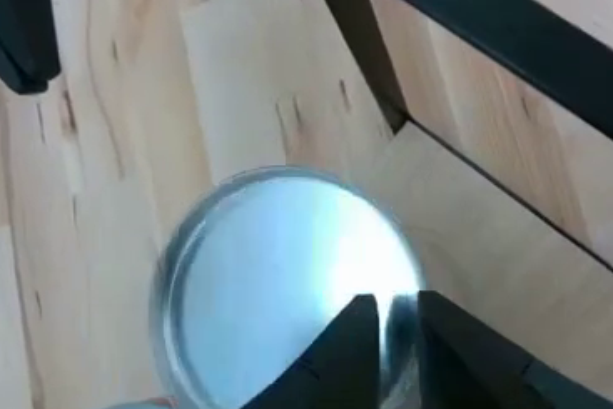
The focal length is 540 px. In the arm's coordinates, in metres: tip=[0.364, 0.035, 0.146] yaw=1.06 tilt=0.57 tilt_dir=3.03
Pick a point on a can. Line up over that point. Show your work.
Can: pixel (284, 247)
Spot straight below the gripper: (445, 317)
Gap right in the picture ≈ -0.027 m
Gap up in the picture ≈ 0.016 m
Picture right, in the arm's axes = (cos(yaw), sin(yaw)) = (cos(1.06), sin(1.06)) = (0.489, 0.872)
Picture up, in the arm's axes = (-sin(yaw), cos(yaw)) = (-0.872, 0.489)
Move = gap right · picture right + gap up · picture up = -0.027 · (0.489, 0.872) + 0.016 · (-0.872, 0.489) = (-0.027, -0.016) m
New position = tip + move = (0.364, 0.035) + (-0.027, -0.016) = (0.337, 0.019) m
Distance to move = √((-0.027)² + (-0.016)²) = 0.031 m
Lined up before moving (within 0.02 m)? 0.031 ≥ 0.02, so no
